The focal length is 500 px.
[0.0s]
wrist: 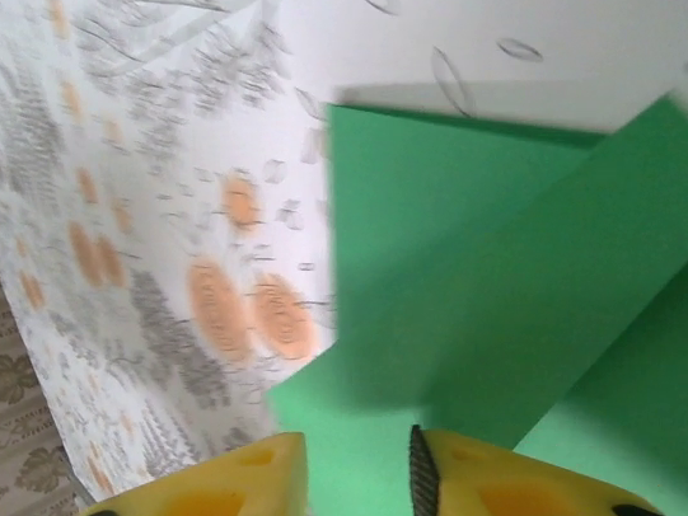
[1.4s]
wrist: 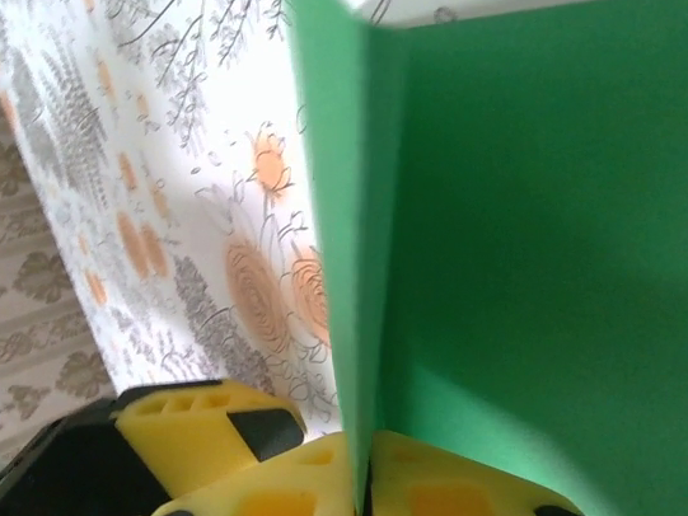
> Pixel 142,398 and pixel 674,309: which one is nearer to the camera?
I'd say pixel 674,309.
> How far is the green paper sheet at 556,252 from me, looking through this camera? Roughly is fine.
Close to 3 inches.
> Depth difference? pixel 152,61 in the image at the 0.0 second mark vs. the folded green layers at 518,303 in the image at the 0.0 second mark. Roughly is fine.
Roughly 3 inches farther from the camera.
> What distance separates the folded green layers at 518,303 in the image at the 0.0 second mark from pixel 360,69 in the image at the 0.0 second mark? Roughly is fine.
About 2 inches.
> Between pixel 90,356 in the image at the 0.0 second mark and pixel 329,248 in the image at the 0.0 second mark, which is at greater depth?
The more distant is pixel 90,356 in the image at the 0.0 second mark.
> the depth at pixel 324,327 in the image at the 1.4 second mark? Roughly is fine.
Roughly 5 inches.
